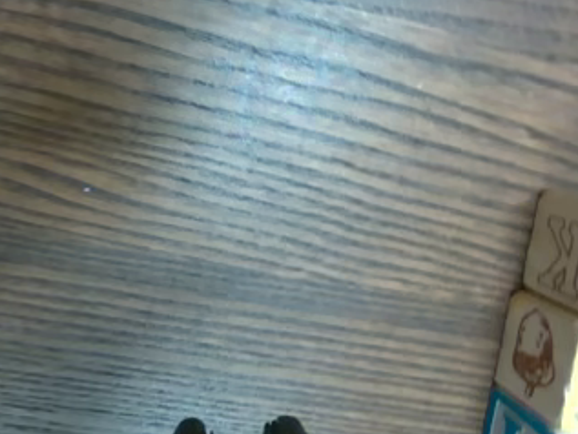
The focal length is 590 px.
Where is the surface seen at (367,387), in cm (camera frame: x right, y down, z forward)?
(2.3, 5.1, 17.8)

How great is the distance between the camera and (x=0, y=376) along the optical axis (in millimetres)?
151

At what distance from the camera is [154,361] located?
0.527 feet

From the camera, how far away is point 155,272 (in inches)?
6.17

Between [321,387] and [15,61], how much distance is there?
4.78 inches

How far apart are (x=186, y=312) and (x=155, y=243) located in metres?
0.02

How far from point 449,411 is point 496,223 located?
60mm

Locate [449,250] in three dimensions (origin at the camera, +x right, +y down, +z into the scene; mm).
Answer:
(46, 10, 176)

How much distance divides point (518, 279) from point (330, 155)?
0.230 ft

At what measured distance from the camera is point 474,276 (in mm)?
180

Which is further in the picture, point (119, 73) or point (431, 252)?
point (431, 252)

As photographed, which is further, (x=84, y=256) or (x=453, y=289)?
(x=453, y=289)

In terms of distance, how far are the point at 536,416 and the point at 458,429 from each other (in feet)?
0.09

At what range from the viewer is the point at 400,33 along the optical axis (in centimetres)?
16.2

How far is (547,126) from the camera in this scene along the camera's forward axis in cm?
17.7

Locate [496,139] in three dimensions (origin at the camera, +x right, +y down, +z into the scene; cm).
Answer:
(5.8, -2.2, 17.4)

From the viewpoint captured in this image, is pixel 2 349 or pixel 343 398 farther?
pixel 343 398

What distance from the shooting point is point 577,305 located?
0.16 m

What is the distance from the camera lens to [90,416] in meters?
0.16

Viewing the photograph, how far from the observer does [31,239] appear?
5.80 inches

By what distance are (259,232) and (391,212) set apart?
0.04 meters
